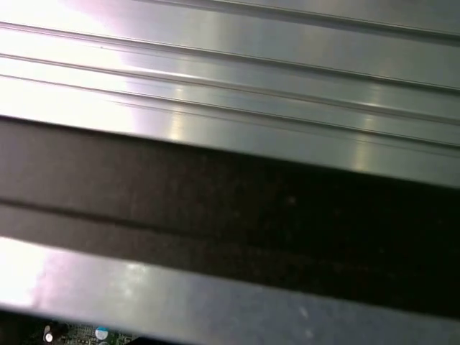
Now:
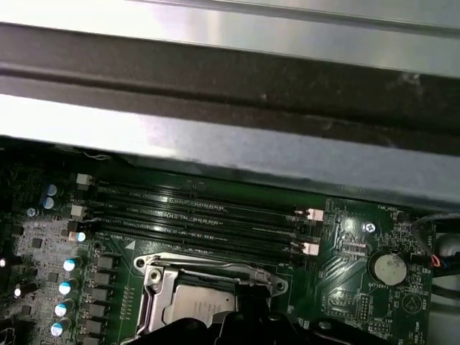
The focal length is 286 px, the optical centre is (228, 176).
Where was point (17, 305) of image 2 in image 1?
out of view
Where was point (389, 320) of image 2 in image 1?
out of view
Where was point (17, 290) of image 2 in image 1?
[48, 335]
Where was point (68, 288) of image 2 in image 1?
[106, 333]
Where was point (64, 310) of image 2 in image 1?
out of view
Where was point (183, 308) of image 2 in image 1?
out of view
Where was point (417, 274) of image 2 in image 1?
out of view
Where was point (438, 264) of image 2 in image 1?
out of view
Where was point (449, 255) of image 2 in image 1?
out of view
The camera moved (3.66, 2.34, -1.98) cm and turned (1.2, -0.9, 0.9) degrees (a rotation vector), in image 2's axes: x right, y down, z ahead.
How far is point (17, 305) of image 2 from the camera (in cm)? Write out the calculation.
Same point in image 1: out of view, so can't triangulate
Estimated depth ≈ 19.2 cm
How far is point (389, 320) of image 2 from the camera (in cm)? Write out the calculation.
Same point in image 1: out of view, so can't triangulate
Estimated depth ≈ 18.1 cm
